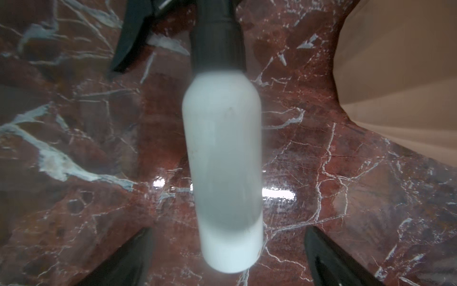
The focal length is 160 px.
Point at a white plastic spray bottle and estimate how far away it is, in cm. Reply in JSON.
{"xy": [223, 161], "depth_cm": 8.6}
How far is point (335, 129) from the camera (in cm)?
14.0
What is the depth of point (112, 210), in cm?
13.2
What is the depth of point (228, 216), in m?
0.094
